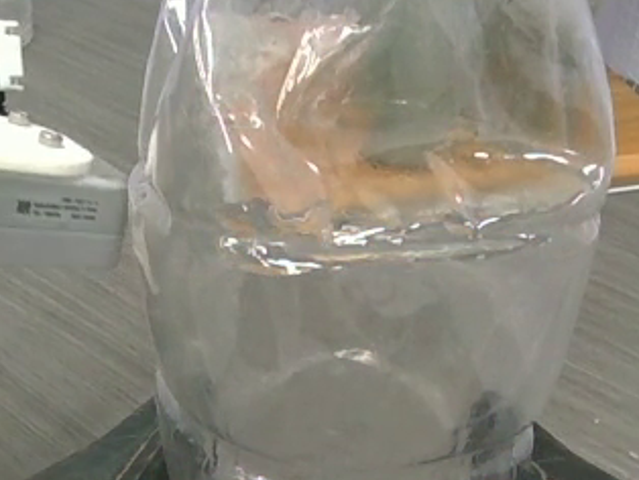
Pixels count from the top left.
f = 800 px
Is the point at (x=410, y=369) more distant from the camera than 4 cm? Yes or no?
Yes

Give me the depth of the point at (x=123, y=385).
34.1 cm

The point at (x=253, y=259) — depth?
8.6 cm

